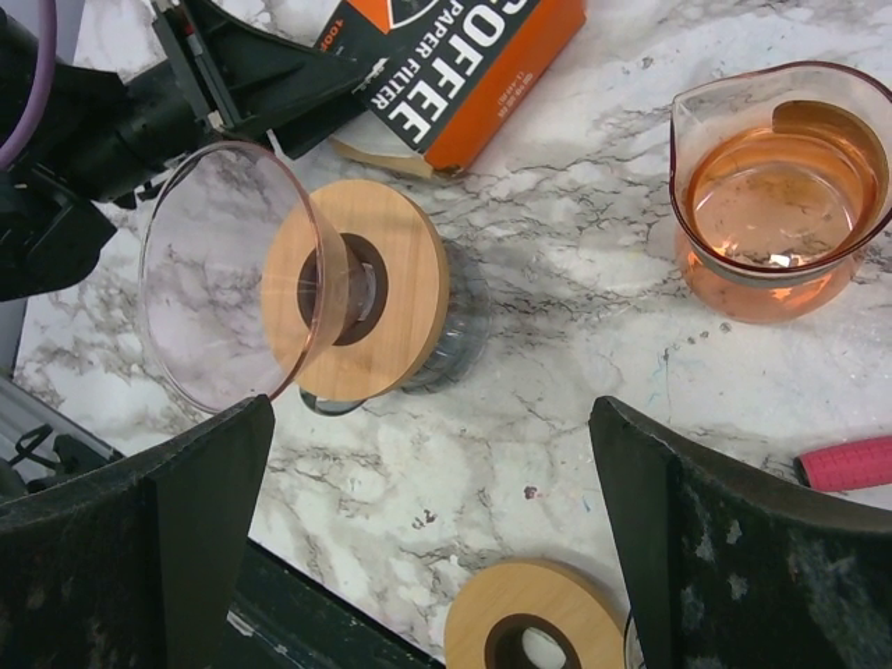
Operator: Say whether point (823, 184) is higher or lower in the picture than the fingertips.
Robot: In the picture, point (823, 184) appears higher than the fingertips.
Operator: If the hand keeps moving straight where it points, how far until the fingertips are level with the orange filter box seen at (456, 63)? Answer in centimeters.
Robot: Close to 26.0 centimeters.
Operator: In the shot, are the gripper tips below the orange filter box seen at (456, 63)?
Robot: Yes.
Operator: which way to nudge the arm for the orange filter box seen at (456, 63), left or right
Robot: Going by the photo, right.
